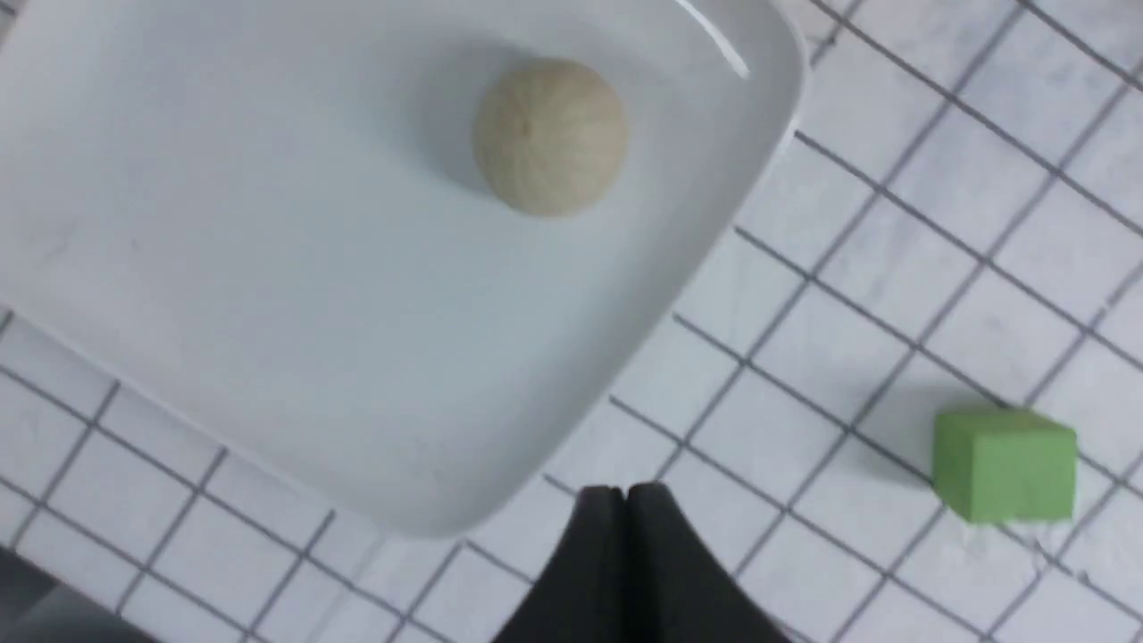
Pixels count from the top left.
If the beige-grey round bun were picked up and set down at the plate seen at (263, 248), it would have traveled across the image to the left.
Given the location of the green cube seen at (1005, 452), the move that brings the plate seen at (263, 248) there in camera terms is 26 cm right, 7 cm down and 3 cm back.
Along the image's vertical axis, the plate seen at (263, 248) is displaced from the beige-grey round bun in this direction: down.
